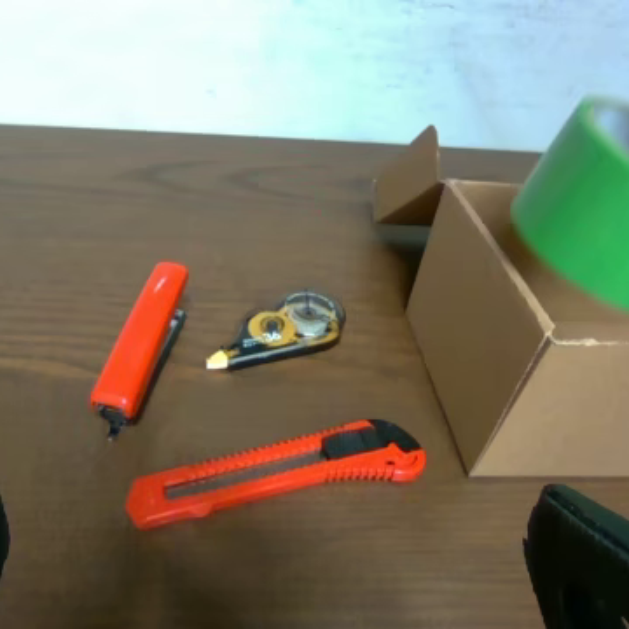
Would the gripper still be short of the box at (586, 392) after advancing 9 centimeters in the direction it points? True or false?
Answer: true
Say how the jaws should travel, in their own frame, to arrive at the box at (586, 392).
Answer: right 13.9 centimeters, down 6.4 centimeters, forward 13.2 centimeters
